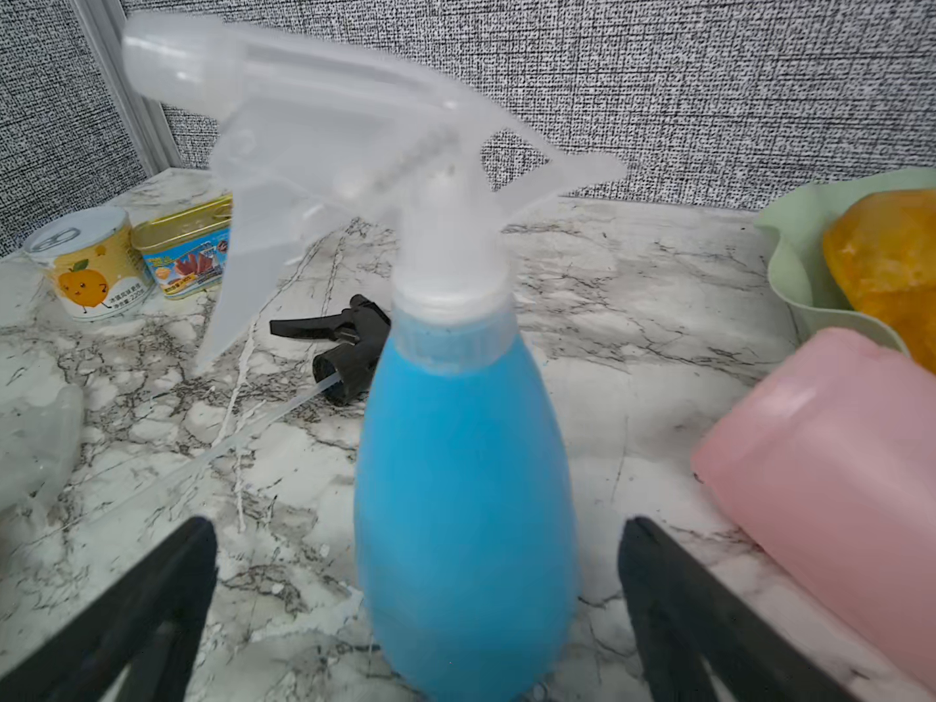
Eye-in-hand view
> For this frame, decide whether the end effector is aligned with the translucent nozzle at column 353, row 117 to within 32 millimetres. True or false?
false
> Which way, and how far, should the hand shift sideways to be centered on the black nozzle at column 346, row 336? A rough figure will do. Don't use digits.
fifty-five millimetres left
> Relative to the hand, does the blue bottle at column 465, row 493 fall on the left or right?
right
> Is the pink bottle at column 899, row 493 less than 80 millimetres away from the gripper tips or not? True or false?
false
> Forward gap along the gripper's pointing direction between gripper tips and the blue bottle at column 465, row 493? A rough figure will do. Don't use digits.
sixteen millimetres
